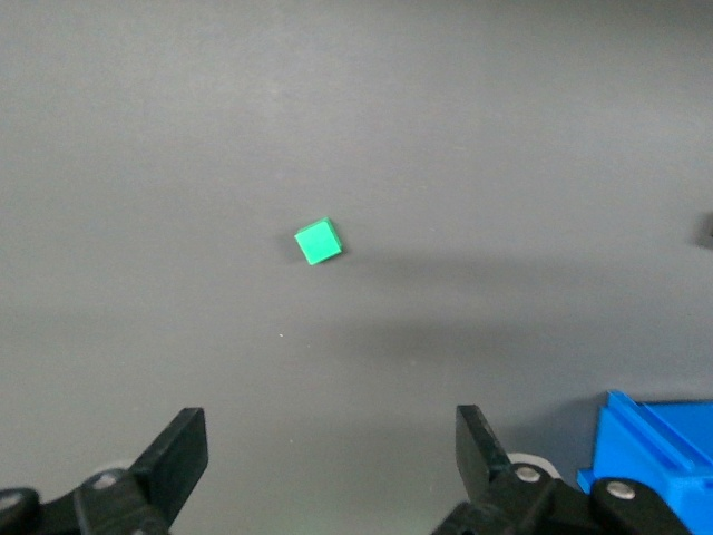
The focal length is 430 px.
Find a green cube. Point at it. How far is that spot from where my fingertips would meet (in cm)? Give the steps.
Where the fingertips would meet: at (332, 435), depth ~ 16.4 cm
Green cube: at (318, 240), depth ~ 44.7 cm
Ahead = object depth - fingertip depth = 44.7 - 16.4 = 28.3 cm
Right of the fingertips ~ -3.3 cm
Down from the fingertips ~ -9.5 cm
Distance = sqrt(ahead**2 + right**2 + down**2) = sqrt(28.3**2 + (-3.3)**2 + (-9.5)**2) = 30.0 cm
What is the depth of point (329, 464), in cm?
55.3
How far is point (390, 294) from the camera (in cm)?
49.4
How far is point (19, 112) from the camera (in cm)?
43.7
